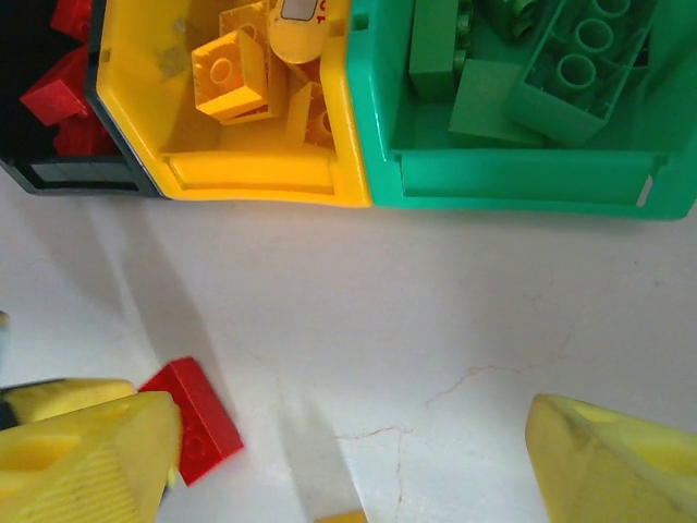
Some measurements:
quick q: point (599, 423) farther from cam than point (309, 255)?
nope
How far is point (508, 270) away from point (64, 96)? (Unit: mm)
From point (508, 270) to point (64, 96) it is 262 millimeters.
What's the camera's distance to point (508, 270)? (Unit: mm)
Point (508, 270) is at a depth of 203 millimeters.
Let me know the depth of point (267, 399). (Unit: mm)
Looking through the camera, point (267, 399) is about 246 millimeters away.
